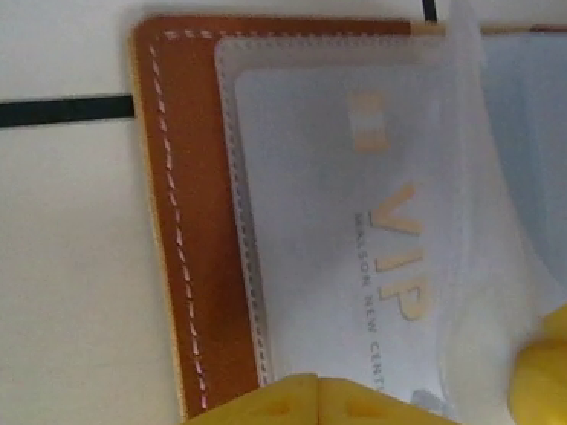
1. Check whether the distance from the camera to the point at <126, 398> exceeds 0.06 meters.
yes
2. How long would a straight line from the card holder near <184, 231> to the point at <139, 64> be?
0.028 meters
3. How much distance separates the camera from the card holder near <184, 231>?
0.100 meters
4. Along the viewing direction, how far away is the point at <77, 314>?
0.093 meters
5. Give the depth of the point at <257, 204> relative to the camera.
0.107 meters
6. Ranking the point at <488, 188> and the point at <271, 363> by distance from the camera, which comes out farther?
the point at <488, 188>
7. Depth to the point at <219, 309>, please.
0.103 meters
8. Depth of the point at <139, 64> from the viewer?
0.097 meters
